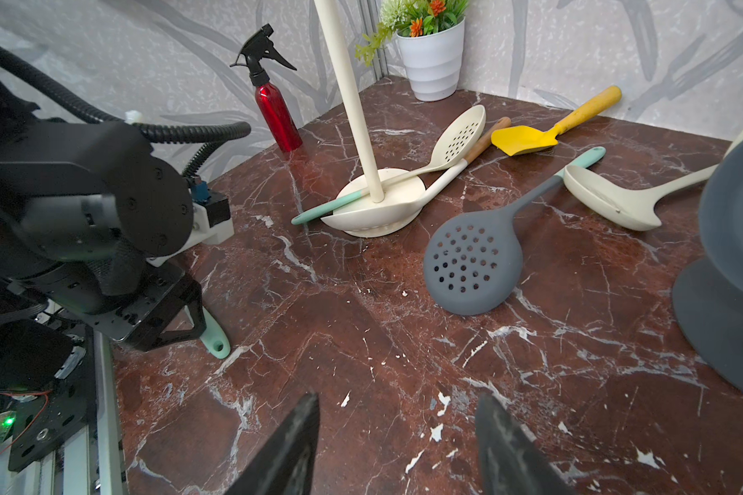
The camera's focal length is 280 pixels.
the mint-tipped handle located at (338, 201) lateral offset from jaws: 87 mm to the left
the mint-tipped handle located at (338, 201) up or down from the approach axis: down
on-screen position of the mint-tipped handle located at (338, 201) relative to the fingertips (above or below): above
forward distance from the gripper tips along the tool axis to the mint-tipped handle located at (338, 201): 339 mm
